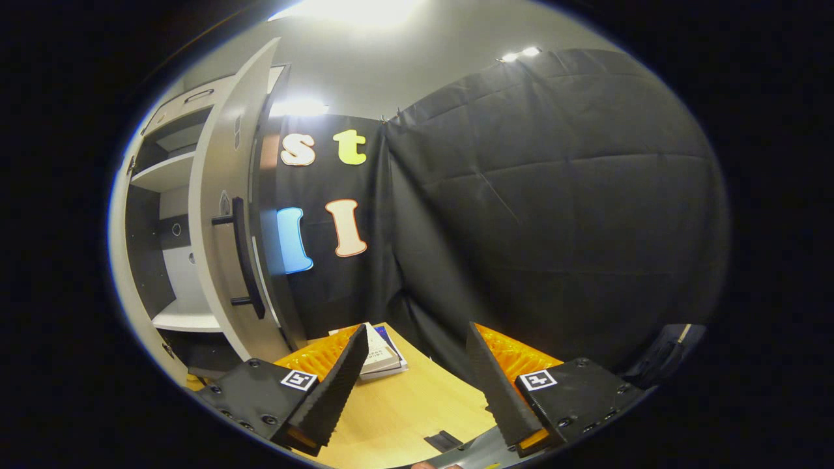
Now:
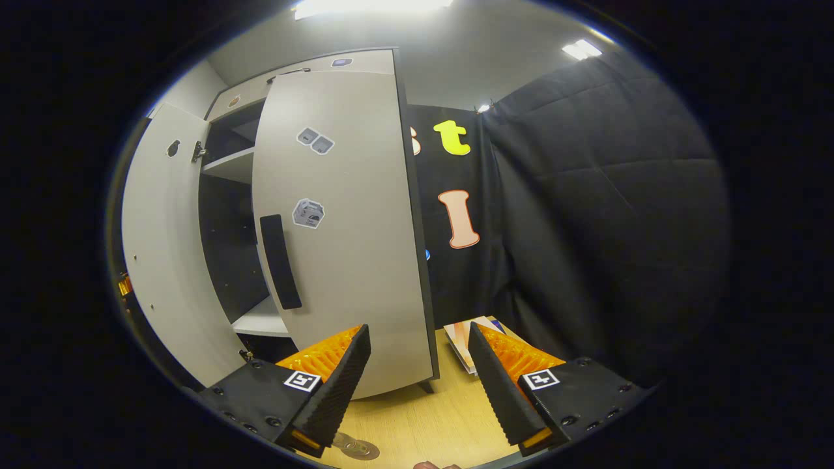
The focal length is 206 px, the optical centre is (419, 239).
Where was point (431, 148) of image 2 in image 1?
[325, 158]
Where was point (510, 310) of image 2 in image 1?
[407, 316]
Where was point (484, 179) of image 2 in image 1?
[377, 188]
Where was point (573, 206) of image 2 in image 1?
[456, 212]
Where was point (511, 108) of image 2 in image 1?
[412, 117]
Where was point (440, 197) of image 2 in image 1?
[327, 206]
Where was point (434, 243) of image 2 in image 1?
[318, 251]
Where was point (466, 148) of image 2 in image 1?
[362, 158]
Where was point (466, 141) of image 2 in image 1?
[364, 150]
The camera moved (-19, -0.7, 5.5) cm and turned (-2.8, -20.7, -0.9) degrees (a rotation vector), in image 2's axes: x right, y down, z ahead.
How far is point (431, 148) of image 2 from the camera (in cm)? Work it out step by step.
In image 1: (325, 158)
Lens distortion: too large to triangulate
Depth: about 96.8 cm
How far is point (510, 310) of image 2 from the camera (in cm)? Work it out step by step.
In image 1: (407, 316)
Lens distortion: too large to triangulate
Depth: about 103.6 cm
